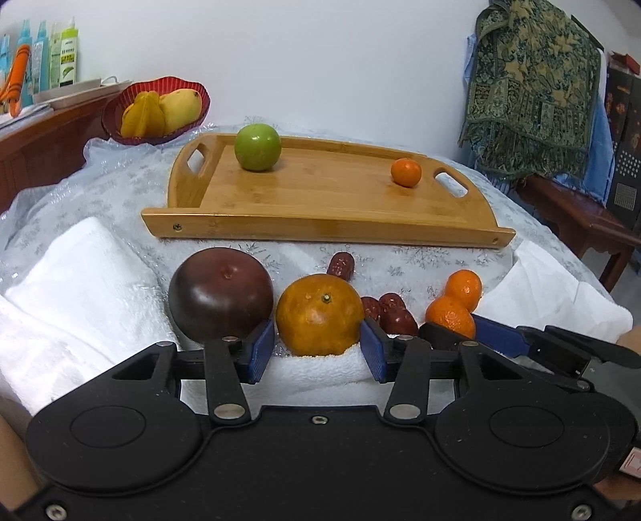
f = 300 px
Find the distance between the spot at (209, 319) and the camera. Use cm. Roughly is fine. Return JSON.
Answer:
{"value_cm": 15}
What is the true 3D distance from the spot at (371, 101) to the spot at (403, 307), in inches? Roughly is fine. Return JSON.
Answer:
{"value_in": 28}
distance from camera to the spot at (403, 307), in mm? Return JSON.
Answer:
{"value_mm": 197}
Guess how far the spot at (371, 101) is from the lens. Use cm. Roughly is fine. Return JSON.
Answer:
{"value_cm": 73}
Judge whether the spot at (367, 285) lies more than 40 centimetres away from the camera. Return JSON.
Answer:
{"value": false}
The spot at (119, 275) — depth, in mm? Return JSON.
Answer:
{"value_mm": 159}
